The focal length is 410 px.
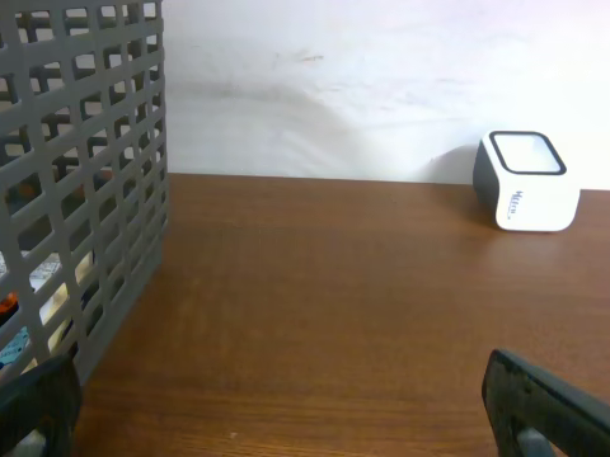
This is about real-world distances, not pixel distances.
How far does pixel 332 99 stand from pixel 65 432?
1.811ft

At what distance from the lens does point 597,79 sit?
543mm

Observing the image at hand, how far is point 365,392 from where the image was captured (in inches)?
11.55

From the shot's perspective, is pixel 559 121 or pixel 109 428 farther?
pixel 559 121

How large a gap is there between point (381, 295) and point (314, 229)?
136mm

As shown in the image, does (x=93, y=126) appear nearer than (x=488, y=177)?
Yes

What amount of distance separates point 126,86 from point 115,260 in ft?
0.42

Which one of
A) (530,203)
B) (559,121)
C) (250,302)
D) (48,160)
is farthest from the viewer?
(559,121)

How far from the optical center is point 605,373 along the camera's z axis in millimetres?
316

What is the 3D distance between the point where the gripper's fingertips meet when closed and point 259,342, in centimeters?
24.6

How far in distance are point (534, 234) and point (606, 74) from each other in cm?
23.8

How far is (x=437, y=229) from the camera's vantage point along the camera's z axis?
1.645 ft

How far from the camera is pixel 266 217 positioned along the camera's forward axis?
20.22 inches

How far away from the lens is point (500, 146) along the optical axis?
0.52 m

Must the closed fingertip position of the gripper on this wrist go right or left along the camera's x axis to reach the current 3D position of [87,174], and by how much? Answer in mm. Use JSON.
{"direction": "left", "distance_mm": 128}

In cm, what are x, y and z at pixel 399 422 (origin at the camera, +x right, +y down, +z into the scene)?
(6.2, 12.8, 27.5)

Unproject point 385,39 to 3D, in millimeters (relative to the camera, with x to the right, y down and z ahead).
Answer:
(104, -244, 538)

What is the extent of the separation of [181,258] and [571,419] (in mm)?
402

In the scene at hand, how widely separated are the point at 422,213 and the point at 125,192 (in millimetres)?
362

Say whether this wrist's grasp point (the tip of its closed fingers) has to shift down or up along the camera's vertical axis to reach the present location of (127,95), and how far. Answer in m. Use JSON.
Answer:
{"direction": "up", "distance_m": 0.129}

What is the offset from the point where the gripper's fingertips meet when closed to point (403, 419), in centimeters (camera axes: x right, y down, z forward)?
(7.1, 9.3, 18.2)

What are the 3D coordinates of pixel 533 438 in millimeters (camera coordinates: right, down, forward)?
(44, 41, 81)

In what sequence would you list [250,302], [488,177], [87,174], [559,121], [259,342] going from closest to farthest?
[87,174]
[259,342]
[250,302]
[488,177]
[559,121]

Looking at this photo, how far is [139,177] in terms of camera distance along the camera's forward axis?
0.33 meters

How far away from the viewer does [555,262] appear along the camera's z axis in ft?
1.46

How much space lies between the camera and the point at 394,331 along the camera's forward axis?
34.8cm

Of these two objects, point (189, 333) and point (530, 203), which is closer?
point (189, 333)
